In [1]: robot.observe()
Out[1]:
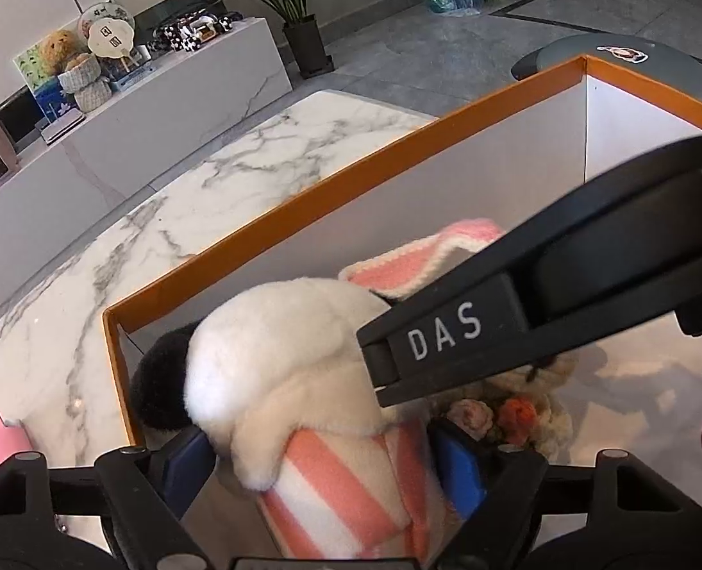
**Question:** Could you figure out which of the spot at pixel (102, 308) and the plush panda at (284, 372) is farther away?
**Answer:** the spot at pixel (102, 308)

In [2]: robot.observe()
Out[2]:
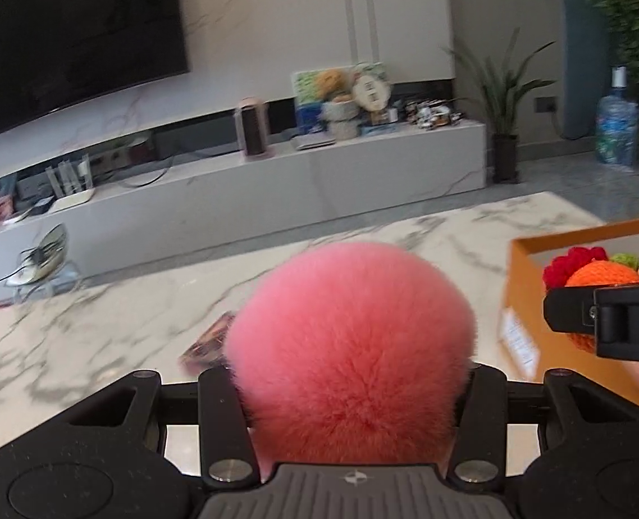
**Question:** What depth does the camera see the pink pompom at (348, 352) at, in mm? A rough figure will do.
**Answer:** 93 mm

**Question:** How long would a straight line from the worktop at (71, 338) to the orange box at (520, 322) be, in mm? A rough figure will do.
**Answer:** 544 mm

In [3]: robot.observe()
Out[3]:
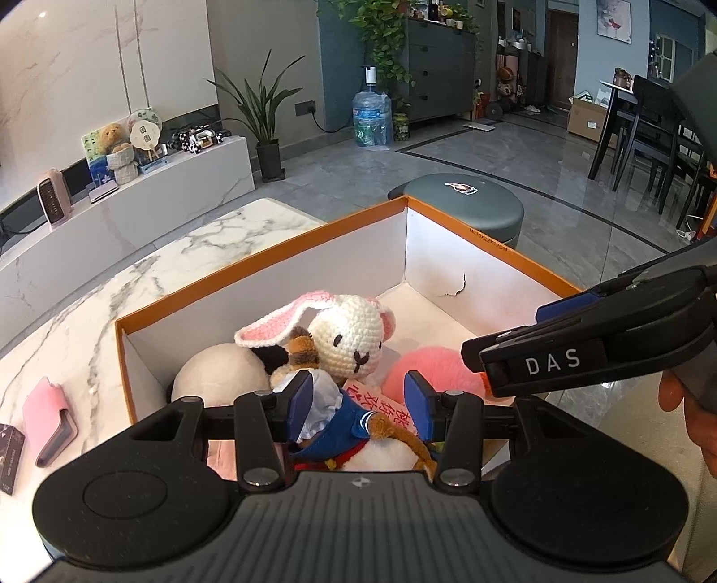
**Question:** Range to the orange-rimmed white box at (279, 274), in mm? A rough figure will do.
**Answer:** 277 mm

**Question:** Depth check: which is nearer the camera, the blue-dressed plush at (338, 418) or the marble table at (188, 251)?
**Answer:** the blue-dressed plush

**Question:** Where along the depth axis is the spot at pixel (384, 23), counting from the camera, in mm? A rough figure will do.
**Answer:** 1719 mm

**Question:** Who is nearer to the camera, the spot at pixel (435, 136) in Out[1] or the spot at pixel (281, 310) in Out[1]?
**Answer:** the spot at pixel (281, 310) in Out[1]

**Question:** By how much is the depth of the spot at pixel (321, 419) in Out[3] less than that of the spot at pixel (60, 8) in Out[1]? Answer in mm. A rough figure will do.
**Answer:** 994 mm

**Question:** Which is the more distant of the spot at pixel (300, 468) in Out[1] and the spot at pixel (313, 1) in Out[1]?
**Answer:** the spot at pixel (313, 1) in Out[1]

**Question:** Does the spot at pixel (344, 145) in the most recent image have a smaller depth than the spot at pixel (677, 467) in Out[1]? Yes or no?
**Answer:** no

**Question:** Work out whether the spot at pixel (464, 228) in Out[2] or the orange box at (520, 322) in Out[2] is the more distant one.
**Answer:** the spot at pixel (464, 228) in Out[2]

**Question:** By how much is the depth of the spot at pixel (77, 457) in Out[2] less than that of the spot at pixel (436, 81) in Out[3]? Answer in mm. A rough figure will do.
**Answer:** 2188 mm

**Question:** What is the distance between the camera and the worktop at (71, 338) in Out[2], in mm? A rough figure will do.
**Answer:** 498 mm

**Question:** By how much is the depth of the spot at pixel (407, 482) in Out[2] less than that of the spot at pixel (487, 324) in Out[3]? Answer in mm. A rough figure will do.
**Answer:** 251 mm

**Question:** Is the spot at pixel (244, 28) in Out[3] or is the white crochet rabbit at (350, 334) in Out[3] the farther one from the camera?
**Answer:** the spot at pixel (244, 28) in Out[3]

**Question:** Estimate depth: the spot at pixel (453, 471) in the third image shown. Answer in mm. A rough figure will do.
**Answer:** 63 mm

